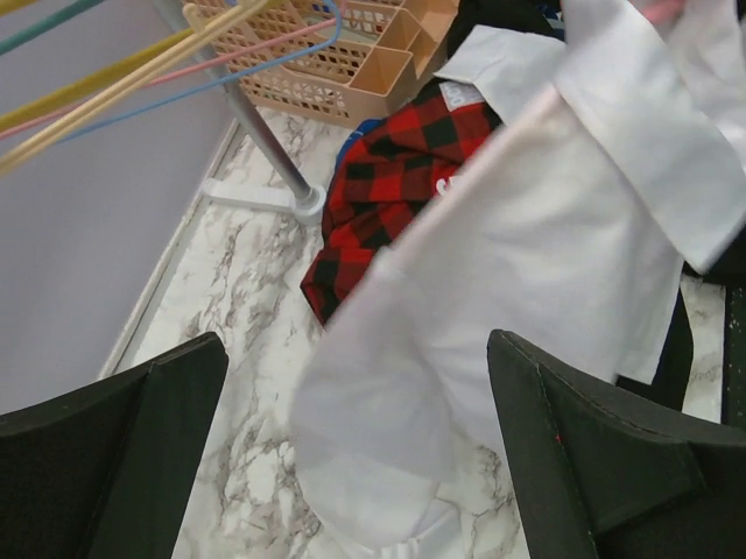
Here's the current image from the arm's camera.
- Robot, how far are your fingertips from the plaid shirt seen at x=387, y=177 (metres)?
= 0.399
